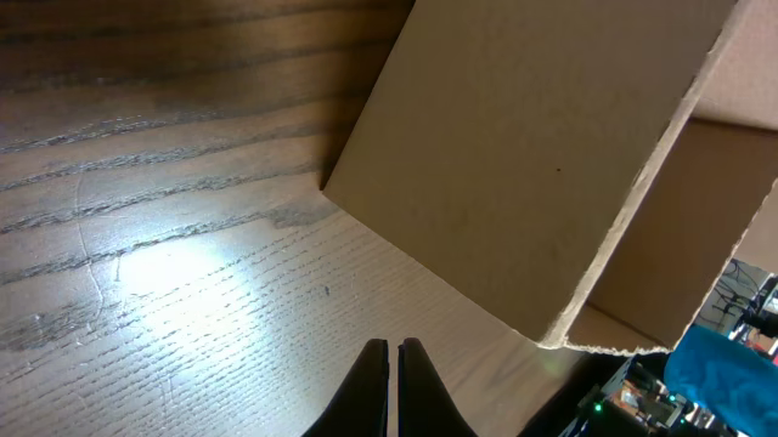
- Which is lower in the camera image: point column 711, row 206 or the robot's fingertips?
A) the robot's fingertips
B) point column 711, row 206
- A) the robot's fingertips
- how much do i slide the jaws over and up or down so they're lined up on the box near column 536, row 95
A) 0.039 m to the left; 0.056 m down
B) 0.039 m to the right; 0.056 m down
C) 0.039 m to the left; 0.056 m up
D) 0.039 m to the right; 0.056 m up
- D) 0.039 m to the right; 0.056 m up
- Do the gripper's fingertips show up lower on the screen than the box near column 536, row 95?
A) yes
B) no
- A) yes
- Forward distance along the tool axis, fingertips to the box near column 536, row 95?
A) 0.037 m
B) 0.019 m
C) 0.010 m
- A) 0.037 m
